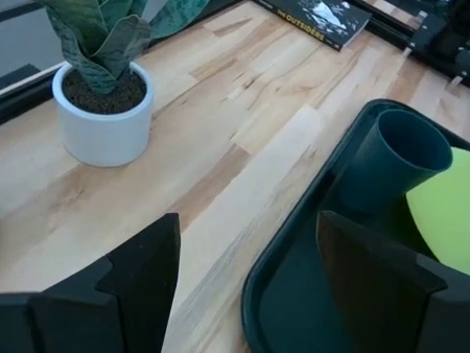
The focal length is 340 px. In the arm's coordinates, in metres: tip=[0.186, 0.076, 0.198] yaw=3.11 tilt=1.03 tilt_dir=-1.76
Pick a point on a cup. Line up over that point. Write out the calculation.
Cup: at (394, 156)
Spot straight below the gripper: (166, 350)
Error right in the image ≈ 0.186 m
Error up in the image ≈ 0.151 m
Image right, in the arm's axes = (cos(yaw), sin(yaw)) = (cos(3.11), sin(3.11)) = (-1.000, 0.032)
Image up, in the arm's axes = (-sin(yaw), cos(yaw)) = (-0.032, -1.000)
Move = error right × image right + error up × image up = 0.186 × (-1.000, 0.032) + 0.151 × (-0.032, -1.000) = (-0.191, -0.145) m
Target = tip + move = (0.186, 0.076) + (-0.191, -0.145) = (-0.005, -0.069) m
Distance to move = √((-0.191)² + (-0.145)²) = 0.240 m
Already lined up (within 0.02 m)? 0.240 ≥ 0.02, so no
